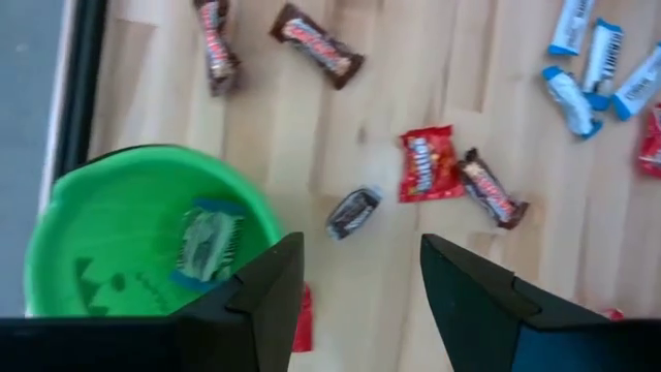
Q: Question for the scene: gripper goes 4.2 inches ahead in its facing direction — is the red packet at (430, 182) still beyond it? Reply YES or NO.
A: YES.
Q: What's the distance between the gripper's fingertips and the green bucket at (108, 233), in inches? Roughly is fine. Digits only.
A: 10
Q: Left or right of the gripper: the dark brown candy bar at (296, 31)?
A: left
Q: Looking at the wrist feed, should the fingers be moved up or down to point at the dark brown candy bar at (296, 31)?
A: up
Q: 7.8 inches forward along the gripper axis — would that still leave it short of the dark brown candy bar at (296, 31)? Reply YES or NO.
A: YES.
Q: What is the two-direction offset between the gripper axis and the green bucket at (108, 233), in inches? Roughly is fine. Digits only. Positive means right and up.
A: -7, -3
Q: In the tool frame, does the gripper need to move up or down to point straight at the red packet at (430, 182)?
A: down
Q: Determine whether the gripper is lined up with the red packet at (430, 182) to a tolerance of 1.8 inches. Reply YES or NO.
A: NO.
